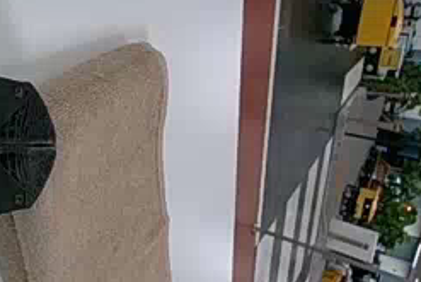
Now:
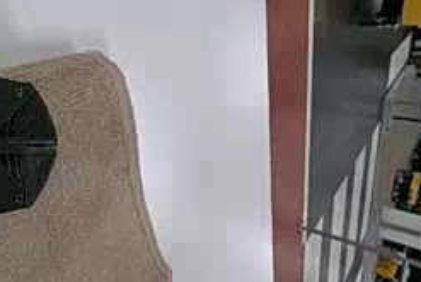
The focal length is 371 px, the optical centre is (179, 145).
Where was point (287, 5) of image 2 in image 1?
[254, 10]
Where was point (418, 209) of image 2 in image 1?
[362, 223]
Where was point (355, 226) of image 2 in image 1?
[305, 234]
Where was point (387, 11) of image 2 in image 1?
[344, 31]
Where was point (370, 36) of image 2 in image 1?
[328, 55]
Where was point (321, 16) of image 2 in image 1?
[285, 26]
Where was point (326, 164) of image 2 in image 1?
[281, 170]
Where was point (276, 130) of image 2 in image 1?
[237, 129]
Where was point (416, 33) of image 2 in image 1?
[368, 58]
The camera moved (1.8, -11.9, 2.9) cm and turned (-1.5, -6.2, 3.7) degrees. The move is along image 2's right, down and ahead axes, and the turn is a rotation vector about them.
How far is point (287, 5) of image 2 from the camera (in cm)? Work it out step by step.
In image 1: (254, 10)
Lens distortion: small
With the camera's turn undone = (254, 10) rotated by (1.5, 6.2, -3.7) degrees = (288, -11)
Shift in y = -11 - 5 = -16 px
Pixels from centre = -11 - 145 = -156 px
Depth = (focal length * move down - pixels from centre * move ahead) / shift = (371 * (-11.9) - (-156) * 2.9) / (-16) = (-4414.9 - (-452.4)) / (-16) = -3962.5 / (-16) = 247.7 cm
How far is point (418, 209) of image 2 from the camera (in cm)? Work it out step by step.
In image 1: (362, 223)
Lens distortion: small
With the camera's turn undone = (362, 223) rotated by (1.5, 6.2, -3.7) degrees = (419, 204)
Shift in y = 204 - 209 = -5 px, too small to triangulate
Depth: about 821.9 cm
